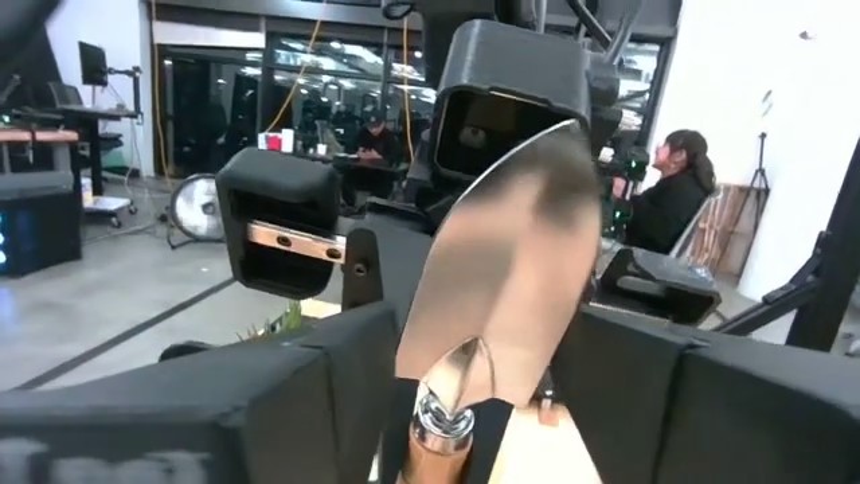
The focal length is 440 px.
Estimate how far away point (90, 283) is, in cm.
256.9
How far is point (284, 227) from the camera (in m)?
0.164
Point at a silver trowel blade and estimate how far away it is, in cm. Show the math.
Pixel: (508, 264)
Edges: (437, 236), (581, 293)
Size in pixels = sqrt((581 - 437)**2 + (293 - 236)**2) = 155 px
Physical size ~ 3.1 cm
Depth = focal length * physical size / size in pixels = 440 * 3.1 / 155 = 8.8 cm
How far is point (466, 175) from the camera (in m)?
0.156
